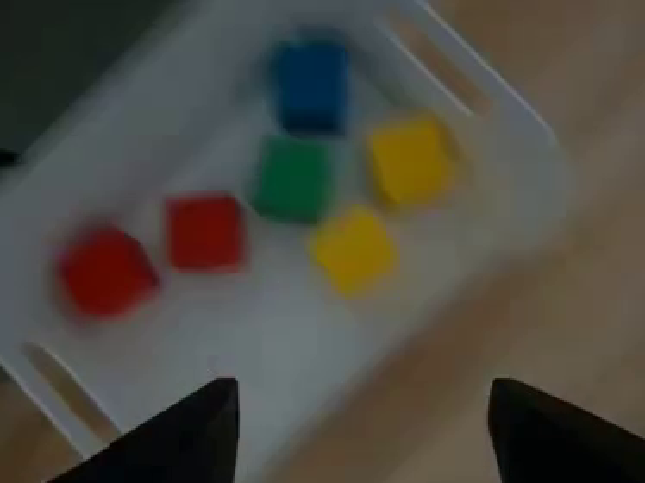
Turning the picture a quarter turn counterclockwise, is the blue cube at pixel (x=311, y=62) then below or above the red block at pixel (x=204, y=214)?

above

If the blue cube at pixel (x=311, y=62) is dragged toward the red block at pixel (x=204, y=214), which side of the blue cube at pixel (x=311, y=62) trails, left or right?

right

